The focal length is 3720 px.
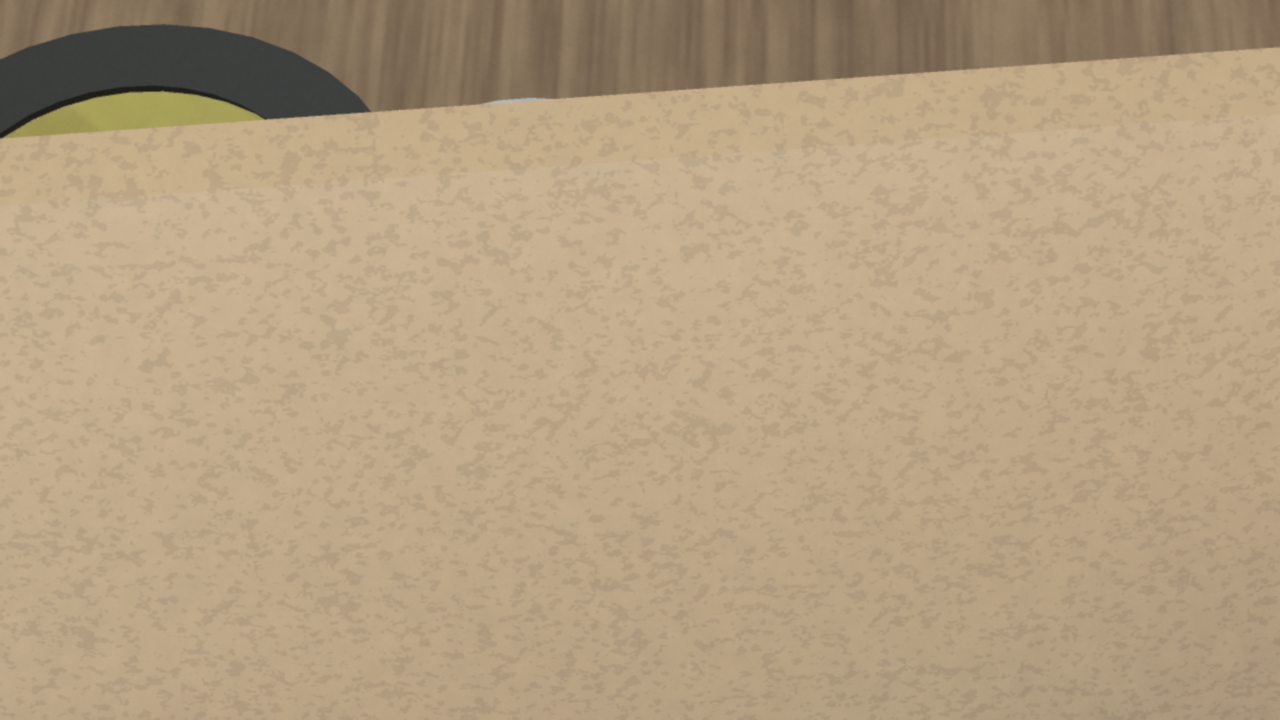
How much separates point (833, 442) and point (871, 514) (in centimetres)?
2.0

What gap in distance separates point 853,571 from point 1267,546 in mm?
67

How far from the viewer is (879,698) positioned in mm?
621

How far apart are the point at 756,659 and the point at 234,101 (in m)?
0.21

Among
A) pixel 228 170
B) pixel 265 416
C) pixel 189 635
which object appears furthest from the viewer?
pixel 189 635

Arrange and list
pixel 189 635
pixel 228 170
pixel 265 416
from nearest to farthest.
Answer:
1. pixel 228 170
2. pixel 265 416
3. pixel 189 635

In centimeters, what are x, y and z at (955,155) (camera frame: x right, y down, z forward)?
(4.4, -2.9, 51.9)

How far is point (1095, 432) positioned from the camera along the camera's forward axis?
0.57m

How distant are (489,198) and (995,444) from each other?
9.8cm

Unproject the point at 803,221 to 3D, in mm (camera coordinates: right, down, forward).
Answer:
(23, -20, 527)

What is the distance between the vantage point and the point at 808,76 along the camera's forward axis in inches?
32.65

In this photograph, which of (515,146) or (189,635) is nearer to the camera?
(515,146)

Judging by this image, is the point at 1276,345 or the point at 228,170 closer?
the point at 228,170

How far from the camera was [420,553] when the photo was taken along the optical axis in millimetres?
580

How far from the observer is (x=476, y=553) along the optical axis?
1.907 feet

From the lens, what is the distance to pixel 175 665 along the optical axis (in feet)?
1.96

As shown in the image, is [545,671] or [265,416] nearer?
[265,416]

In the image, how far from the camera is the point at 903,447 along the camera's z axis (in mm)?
569

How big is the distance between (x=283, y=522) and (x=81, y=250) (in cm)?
6.9

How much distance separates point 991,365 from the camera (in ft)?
1.82

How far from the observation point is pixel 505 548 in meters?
0.58

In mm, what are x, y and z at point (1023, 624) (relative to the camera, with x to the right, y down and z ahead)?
(63, 43, 608)

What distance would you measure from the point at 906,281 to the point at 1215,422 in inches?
2.45
